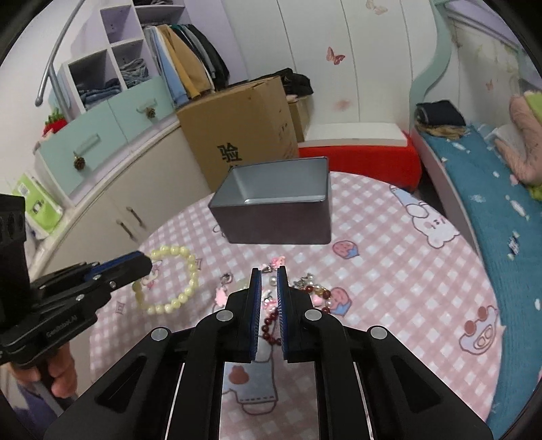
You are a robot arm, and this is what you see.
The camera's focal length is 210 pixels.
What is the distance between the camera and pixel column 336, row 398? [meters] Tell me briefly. In camera coordinates, pixel column 336, row 398 has a depth of 0.04 meters.
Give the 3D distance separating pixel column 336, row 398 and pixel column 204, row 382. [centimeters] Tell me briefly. Pixel column 336, row 398 and pixel column 204, row 382 sit about 4 centimeters from each other.
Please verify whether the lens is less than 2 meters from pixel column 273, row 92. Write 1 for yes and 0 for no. 1
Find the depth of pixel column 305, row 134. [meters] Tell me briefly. Pixel column 305, row 134 appears at a camera distance of 1.23 meters.
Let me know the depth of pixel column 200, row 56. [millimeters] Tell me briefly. From where the picture was taken, pixel column 200, row 56 is about 921 millimeters away.
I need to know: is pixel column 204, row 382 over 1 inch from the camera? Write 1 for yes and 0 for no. 1
